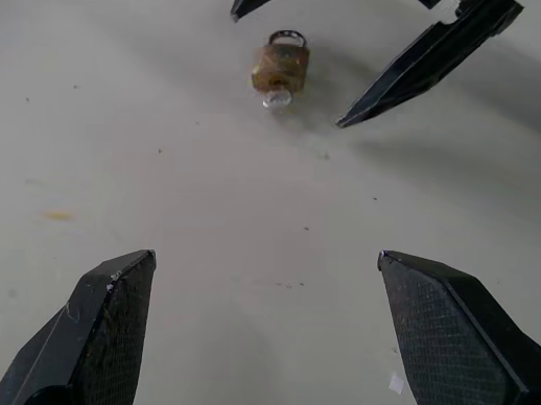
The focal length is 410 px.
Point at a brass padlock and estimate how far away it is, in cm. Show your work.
Pixel: (279, 66)
Opposite edges: (255, 62), (306, 75)
Size in the image = √((306 − 255)² + (75 − 62)²) = 53 px
Actual size ≈ 2.5 cm
Distance = focal length × actual size / size in the image = 410 × 2.5 / 53 = 19.3 cm
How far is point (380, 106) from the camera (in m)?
0.178
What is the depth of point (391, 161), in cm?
19.2
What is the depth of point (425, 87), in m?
0.172
